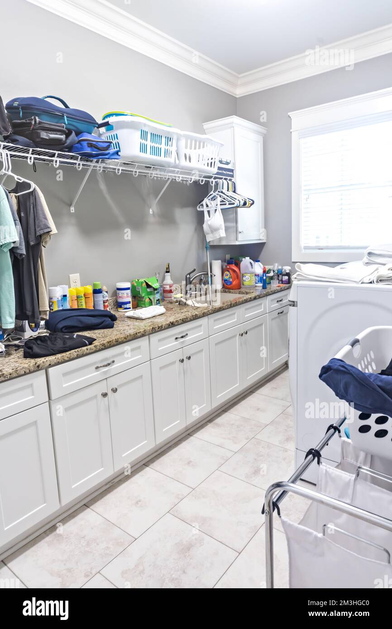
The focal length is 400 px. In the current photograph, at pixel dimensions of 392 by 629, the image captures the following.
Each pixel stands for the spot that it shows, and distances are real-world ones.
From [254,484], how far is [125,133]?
2.15 metres

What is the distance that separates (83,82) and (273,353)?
2.58 m

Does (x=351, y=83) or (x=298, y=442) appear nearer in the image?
(x=298, y=442)

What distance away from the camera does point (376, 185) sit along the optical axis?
10.9 ft

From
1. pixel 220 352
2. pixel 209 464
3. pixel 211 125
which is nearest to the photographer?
pixel 209 464

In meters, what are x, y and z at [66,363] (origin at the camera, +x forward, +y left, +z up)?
(1.87, 0.61, -0.23)

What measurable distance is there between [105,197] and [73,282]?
0.65 meters

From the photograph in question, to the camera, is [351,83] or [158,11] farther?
[351,83]

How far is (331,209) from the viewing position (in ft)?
11.7

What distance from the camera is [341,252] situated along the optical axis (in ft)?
11.6

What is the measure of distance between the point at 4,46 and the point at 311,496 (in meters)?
2.54

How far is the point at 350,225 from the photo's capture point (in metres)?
3.50

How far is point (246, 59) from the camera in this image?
341 centimetres

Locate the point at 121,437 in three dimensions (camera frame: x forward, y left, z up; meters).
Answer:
(2.20, 0.41, -0.68)

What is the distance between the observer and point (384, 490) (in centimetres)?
111

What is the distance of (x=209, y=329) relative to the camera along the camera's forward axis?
9.23 feet

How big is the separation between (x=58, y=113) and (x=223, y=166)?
1580mm

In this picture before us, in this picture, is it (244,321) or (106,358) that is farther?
(244,321)

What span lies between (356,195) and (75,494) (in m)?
3.11

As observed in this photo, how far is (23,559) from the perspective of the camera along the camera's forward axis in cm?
175

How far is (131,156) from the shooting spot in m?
2.37

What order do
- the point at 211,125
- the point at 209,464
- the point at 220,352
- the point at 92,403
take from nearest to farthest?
the point at 92,403, the point at 209,464, the point at 220,352, the point at 211,125

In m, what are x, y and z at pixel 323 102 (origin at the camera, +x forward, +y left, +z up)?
(3.46, -1.11, 1.84)
